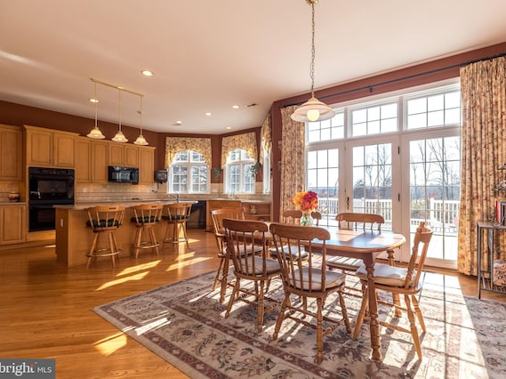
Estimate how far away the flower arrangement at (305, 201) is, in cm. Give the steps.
Opposite edges: (292, 201), (318, 201)
Actual span: about 25.2 cm
Span in pixels = 318 - 292 = 26 px
Focal length: about 260 px
Distance from the camera = focal length * actual span / span in pixels = 260 * 25.2 / 26 = 252.0 cm
